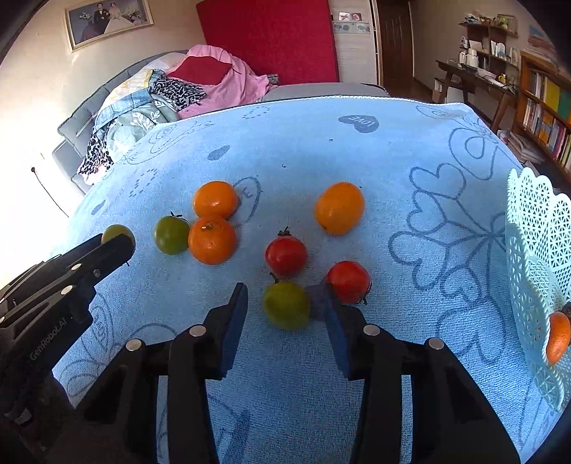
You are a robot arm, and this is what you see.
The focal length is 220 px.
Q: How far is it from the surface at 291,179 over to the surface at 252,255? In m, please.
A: 0.095 m
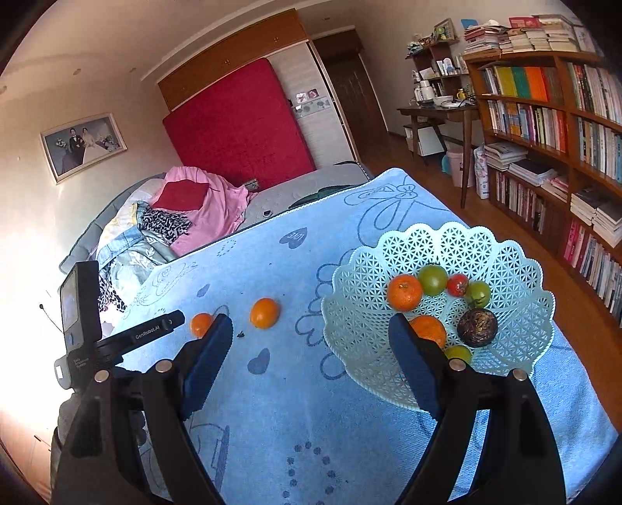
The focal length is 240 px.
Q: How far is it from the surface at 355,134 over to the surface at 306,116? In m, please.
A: 1.948 m
